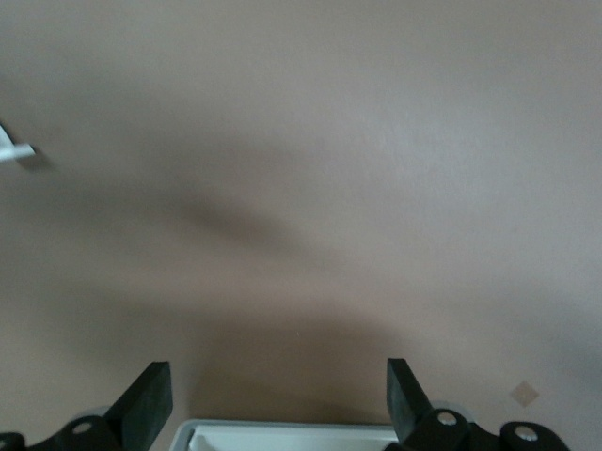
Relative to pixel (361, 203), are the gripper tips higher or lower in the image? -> Lower
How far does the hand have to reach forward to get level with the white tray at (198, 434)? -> 21.0 cm
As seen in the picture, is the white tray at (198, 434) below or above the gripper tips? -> Below
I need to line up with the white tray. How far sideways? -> Left: 10.4 cm
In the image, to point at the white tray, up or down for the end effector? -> Down
